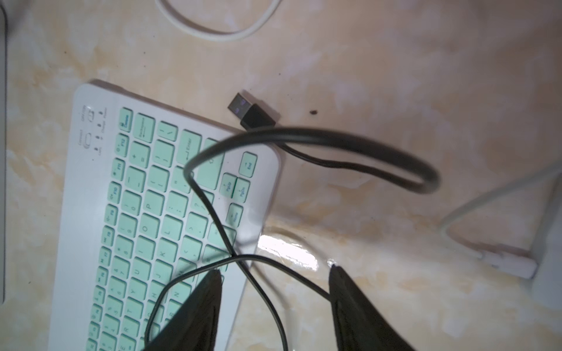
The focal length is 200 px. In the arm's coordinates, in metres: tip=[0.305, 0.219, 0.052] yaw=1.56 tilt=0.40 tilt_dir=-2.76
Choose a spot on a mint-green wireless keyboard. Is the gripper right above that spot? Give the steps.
Mint-green wireless keyboard: pixel (146, 212)
Spot straight below the gripper: (284, 243)
Gap right in the picture ≈ -0.102 m
Gap up in the picture ≈ 0.015 m
Picture right, in the arm's axes = (cos(yaw), sin(yaw)) = (cos(1.56), sin(1.56)) = (0.011, 1.000)
Picture up, in the arm's axes = (-sin(yaw), cos(yaw)) = (-1.000, 0.011)
Move = gap right × picture right + gap up × picture up = -0.102 × (0.011, 1.000) + 0.015 × (-1.000, 0.011) = (-0.016, -0.102) m
Target = tip + move = (0.305, 0.219) + (-0.016, -0.102) = (0.289, 0.117) m
Length of the move = √((-0.016)² + (-0.102)²) = 0.103 m
Lined up (within 0.02 m)? 0.103 ≥ 0.02, so no
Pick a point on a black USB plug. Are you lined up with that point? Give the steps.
Black USB plug: pixel (252, 114)
Spot straight below the gripper: (284, 243)
Gap right in the picture ≈ -0.020 m
Gap up in the picture ≈ 0.079 m
Picture right, in the arm's axes = (cos(yaw), sin(yaw)) = (cos(1.56), sin(1.56)) = (0.011, 1.000)
Picture up, in the arm's axes = (-sin(yaw), cos(yaw)) = (-1.000, 0.011)
Move = gap right × picture right + gap up × picture up = -0.020 × (0.011, 1.000) + 0.079 × (-1.000, 0.011) = (-0.079, -0.019) m
Target = tip + move = (0.305, 0.219) + (-0.079, -0.019) = (0.226, 0.200) m
Length of the move = √((-0.079)² + (-0.019)²) = 0.081 m
Lined up (within 0.02 m)? 0.081 ≥ 0.02, so no
